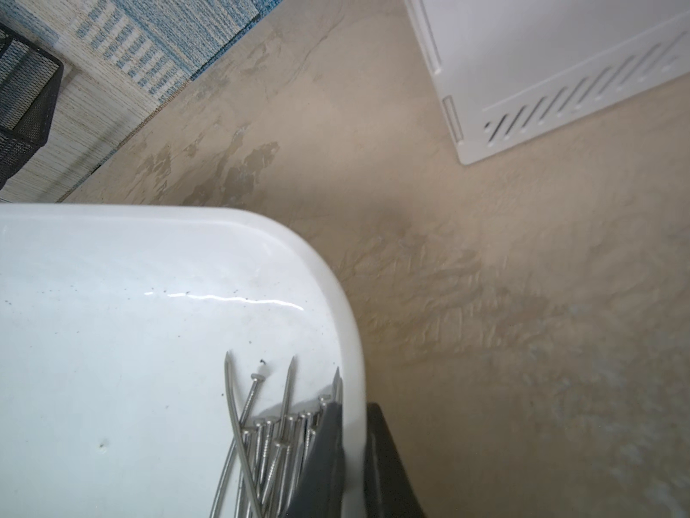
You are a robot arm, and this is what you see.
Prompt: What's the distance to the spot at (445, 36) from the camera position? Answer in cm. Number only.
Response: 9

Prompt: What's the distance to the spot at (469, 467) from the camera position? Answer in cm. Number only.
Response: 10

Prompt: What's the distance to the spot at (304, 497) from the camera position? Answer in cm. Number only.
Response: 6

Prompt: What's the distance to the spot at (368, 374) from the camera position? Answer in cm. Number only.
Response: 13

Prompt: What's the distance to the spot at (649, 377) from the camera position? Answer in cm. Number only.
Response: 8

